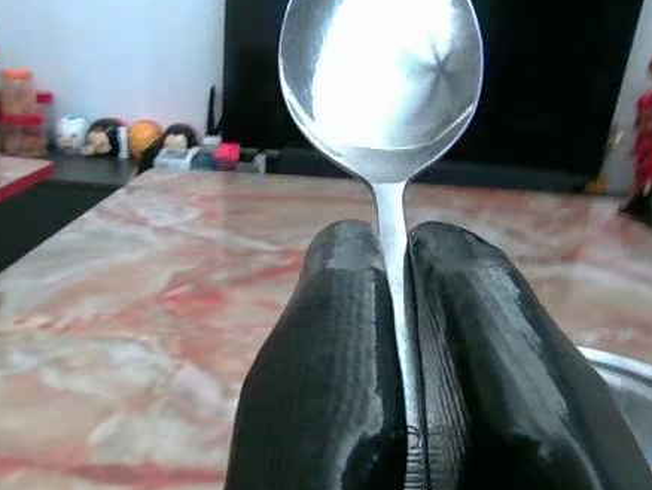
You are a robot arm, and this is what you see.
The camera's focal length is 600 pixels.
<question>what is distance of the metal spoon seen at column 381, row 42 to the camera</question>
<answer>0.121 m</answer>
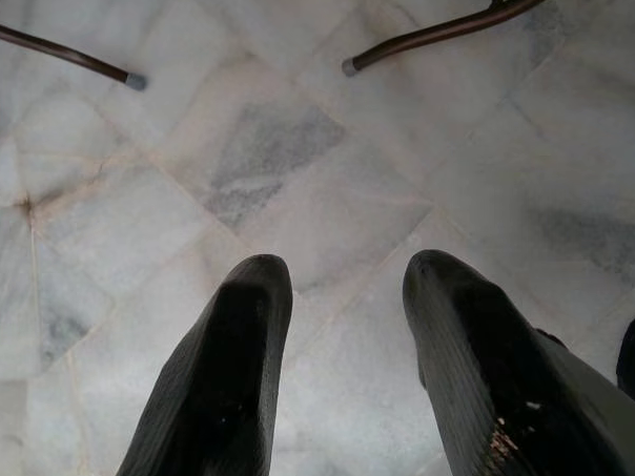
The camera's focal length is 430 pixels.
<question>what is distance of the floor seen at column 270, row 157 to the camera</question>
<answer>0.738 m</answer>
